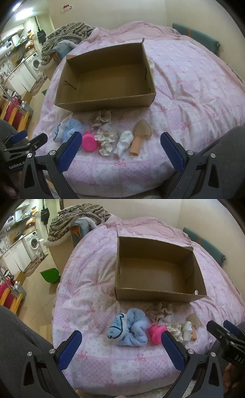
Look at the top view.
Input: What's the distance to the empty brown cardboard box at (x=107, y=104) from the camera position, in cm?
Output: approx. 23.7 cm
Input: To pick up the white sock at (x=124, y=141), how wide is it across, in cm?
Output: approx. 2.5 cm
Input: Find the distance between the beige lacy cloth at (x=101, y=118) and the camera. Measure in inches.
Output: approx. 9.8 in
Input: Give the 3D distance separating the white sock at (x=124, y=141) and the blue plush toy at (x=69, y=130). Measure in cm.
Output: approx. 14.9 cm
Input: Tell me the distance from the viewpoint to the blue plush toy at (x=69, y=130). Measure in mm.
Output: approx. 219 mm
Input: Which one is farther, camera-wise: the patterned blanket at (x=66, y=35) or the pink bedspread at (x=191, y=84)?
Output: the patterned blanket
